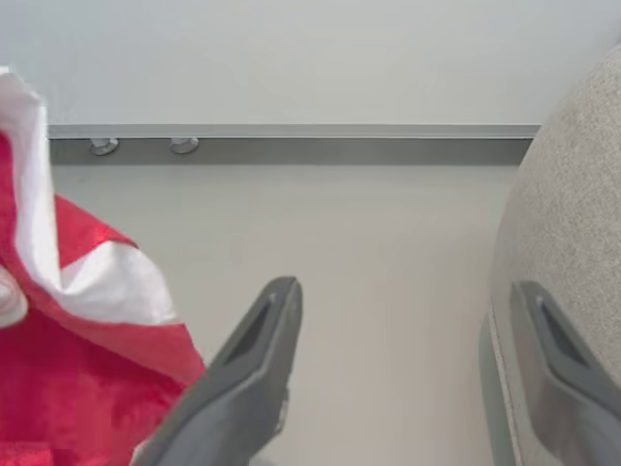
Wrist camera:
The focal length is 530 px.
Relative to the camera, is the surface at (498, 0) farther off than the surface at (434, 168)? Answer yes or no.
No

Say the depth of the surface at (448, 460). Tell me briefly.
About 0.439 metres from the camera.

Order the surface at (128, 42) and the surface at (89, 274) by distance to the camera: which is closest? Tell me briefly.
The closer one is the surface at (89, 274).

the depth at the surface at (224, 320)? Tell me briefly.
Estimated at 0.567 metres.

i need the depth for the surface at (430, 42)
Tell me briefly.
It's roughly 0.553 metres from the lens.

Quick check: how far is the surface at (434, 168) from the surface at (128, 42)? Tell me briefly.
Just about 0.391 metres.

